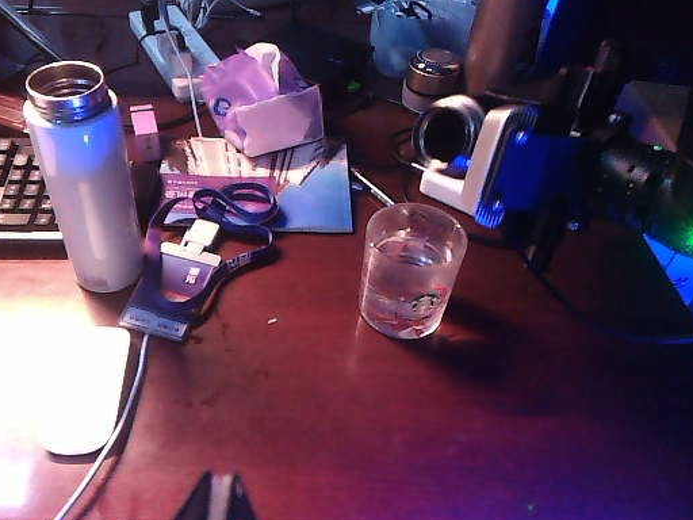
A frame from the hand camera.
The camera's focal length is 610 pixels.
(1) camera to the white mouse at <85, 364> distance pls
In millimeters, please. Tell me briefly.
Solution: The z-distance from the camera to the white mouse at <85, 364> is 496 mm.
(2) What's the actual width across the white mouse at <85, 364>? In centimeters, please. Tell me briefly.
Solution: The real width of the white mouse at <85, 364> is roughly 6.7 cm.
